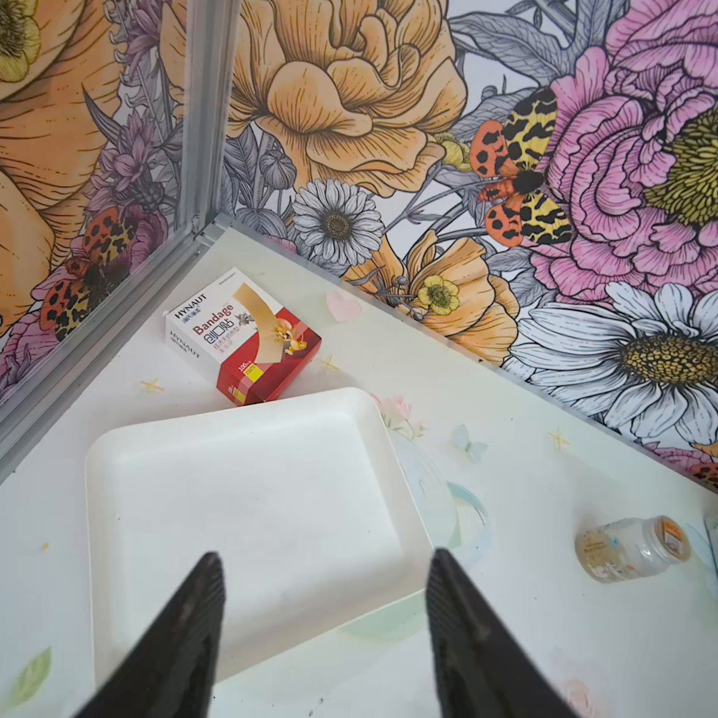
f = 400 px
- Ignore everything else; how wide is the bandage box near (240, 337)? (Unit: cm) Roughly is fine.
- Roughly 13 centimeters.
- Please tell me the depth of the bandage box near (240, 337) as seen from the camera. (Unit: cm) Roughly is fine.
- Roughly 42 centimeters.
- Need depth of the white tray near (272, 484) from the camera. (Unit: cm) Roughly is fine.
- Roughly 39 centimeters.
